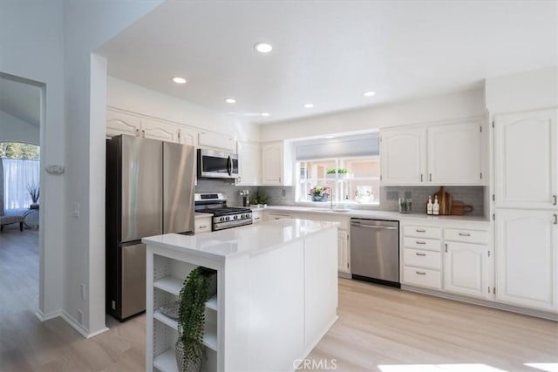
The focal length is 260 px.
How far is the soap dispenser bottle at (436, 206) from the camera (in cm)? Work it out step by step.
Opposite edges: (436, 195), (436, 215)
Actual size ≈ 26.1 cm
Size in pixels = 215 - 195 = 20 px
Depth = focal length × actual size / size in pixels = 260 × 26.1 / 20 = 339.3 cm
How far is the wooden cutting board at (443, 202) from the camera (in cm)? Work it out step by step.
Opposite edges: (440, 187), (451, 214)
Actual size ≈ 39.5 cm
Size in pixels = √((451 - 440)² + (214 - 187)²) = 29 px
Depth = focal length × actual size / size in pixels = 260 × 39.5 / 29 = 354.1 cm
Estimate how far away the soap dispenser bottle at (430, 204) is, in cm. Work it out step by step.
Opposite edges: (429, 195), (429, 215)
Actual size ≈ 25.9 cm
Size in pixels = 215 - 195 = 20 px
Depth = focal length × actual size / size in pixels = 260 × 25.9 / 20 = 336.7 cm
